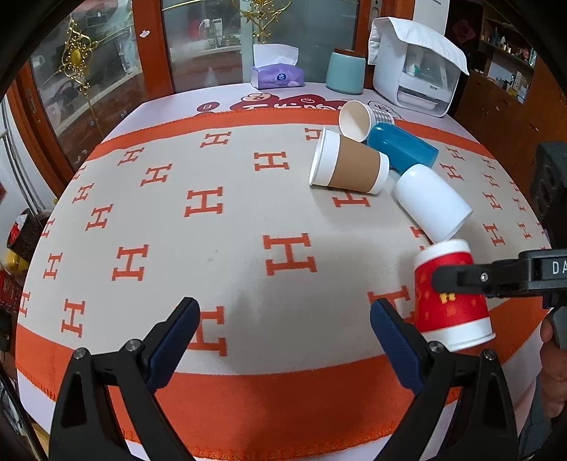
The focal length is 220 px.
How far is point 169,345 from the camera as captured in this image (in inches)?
2.94

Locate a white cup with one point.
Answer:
[431, 200]

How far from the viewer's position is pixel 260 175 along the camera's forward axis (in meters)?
0.271

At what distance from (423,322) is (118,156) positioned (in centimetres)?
51.1

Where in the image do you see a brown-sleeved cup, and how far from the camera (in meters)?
[349,167], 0.216 meters

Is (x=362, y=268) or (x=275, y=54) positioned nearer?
(x=362, y=268)

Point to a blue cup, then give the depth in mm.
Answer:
[402,149], 253 mm

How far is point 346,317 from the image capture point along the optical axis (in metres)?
0.173

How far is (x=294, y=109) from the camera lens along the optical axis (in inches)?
15.72

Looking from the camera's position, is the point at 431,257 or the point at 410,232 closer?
the point at 431,257

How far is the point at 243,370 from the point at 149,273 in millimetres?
130

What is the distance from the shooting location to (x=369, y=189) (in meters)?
0.235

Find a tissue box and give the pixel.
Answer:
(276, 73)

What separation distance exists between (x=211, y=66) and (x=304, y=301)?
722mm

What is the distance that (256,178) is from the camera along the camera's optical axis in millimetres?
266

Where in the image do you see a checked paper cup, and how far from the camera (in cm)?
(361, 119), 29.3 cm

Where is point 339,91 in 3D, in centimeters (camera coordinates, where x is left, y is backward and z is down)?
(-16.2, -50.0, -42.3)

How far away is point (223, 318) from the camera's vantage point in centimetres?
16.9

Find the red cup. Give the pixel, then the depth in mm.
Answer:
(450, 298), 109 mm

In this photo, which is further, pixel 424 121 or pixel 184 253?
pixel 424 121

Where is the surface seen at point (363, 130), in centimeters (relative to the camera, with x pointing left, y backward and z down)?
(-13.0, -30.2, -17.7)

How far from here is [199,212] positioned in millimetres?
233

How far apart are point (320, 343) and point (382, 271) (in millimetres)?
93
